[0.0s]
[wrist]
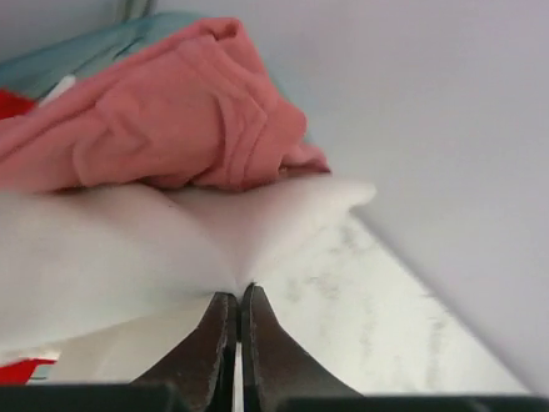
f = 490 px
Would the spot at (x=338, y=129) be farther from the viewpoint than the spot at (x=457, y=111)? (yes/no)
yes
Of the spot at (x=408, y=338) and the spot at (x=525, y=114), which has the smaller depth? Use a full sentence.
Of the spot at (x=408, y=338) and the spot at (x=525, y=114), nearest the camera position is the spot at (x=525, y=114).
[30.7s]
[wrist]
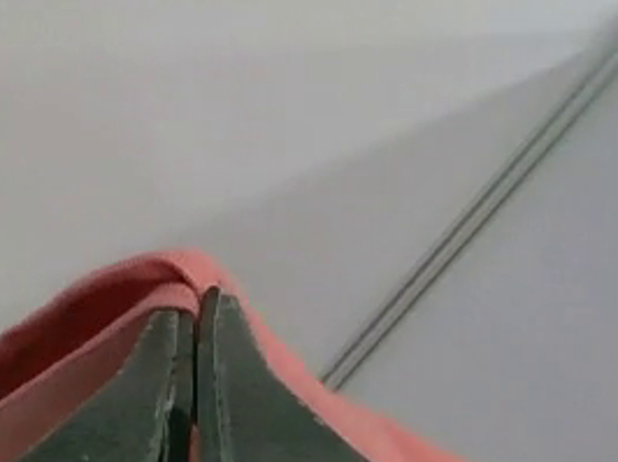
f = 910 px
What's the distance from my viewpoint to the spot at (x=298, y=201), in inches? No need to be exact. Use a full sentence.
Along the camera's viewing axis, the spot at (x=298, y=201) is 44 inches out.
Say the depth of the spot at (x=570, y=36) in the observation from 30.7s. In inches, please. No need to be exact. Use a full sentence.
The depth of the spot at (x=570, y=36) in the observation from 30.7s is 46 inches.
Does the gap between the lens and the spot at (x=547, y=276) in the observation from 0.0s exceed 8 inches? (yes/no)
yes
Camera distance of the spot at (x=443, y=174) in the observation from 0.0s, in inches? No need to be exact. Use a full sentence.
By my estimate, the spot at (x=443, y=174) in the observation from 0.0s is 19 inches from the camera.
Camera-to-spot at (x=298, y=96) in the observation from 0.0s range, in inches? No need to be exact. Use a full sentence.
The distance from the camera to the spot at (x=298, y=96) in the observation from 0.0s is 21 inches.
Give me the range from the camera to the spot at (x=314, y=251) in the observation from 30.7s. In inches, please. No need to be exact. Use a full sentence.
The spot at (x=314, y=251) in the observation from 30.7s appears at a camera distance of 46 inches.
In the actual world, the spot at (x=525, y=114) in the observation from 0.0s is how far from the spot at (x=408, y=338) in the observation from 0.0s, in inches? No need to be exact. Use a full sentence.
The actual distance between the spot at (x=525, y=114) in the observation from 0.0s and the spot at (x=408, y=338) in the observation from 0.0s is close to 12 inches.
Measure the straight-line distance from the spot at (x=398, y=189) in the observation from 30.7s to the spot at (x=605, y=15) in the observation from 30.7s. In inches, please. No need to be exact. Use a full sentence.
A string stretched from the spot at (x=398, y=189) in the observation from 30.7s to the spot at (x=605, y=15) in the observation from 30.7s would measure 13 inches.
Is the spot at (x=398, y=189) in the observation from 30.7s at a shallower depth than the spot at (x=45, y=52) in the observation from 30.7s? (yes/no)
no
